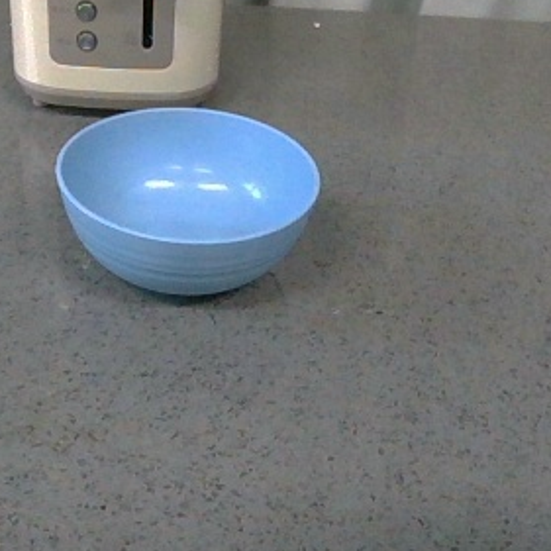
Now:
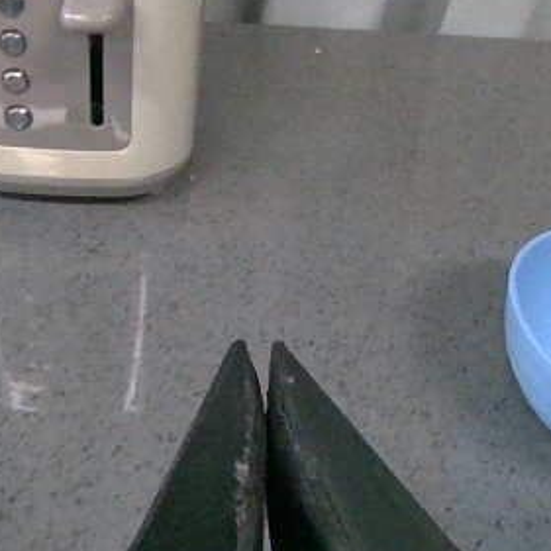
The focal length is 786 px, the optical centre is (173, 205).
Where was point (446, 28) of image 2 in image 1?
[424, 10]
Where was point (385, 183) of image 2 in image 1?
[371, 109]
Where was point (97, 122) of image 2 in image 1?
[146, 45]
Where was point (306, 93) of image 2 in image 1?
[308, 52]
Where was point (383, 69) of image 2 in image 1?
[372, 38]
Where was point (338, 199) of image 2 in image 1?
[333, 118]
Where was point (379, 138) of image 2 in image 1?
[367, 81]
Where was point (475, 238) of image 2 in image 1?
[441, 143]
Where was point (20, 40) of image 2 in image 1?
out of view
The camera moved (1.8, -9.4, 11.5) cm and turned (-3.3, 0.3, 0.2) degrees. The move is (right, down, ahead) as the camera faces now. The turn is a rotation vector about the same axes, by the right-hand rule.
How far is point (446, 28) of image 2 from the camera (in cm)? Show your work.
In image 1: (424, 10)
Lens distortion: small
With the camera's turn undone = (424, 10) rotated by (3.3, -0.3, -0.2) degrees = (423, -39)
Disparity in y = -39 - 28 = -67 px
Pixels from centre = -39 - 205 = -244 px
Depth = (focal length · move down - pixels from centre · move ahead) / disparity = (786 · (-9.4) - (-244) · 11.5) / (-67) = (-7388.4 - (-2806)) / (-67) = -4582.4 / (-67) = 68.4 cm
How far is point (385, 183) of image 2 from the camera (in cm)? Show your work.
In image 1: (371, 109)
Lens distortion: small
With the camera's turn undone = (371, 109) rotated by (3.3, -0.3, -0.2) degrees = (368, 62)
Disparity in y = 62 - 183 = -121 px
Pixels from centre = 62 - 205 = -143 px
Depth = (focal length · move down - pixels from centre · move ahead) / disparity = (786 · (-9.4) - (-143) · 11.5) / (-121) = (-7388.4 - (-1644.5)) / (-121) = -5743.9 / (-121) = 47.5 cm
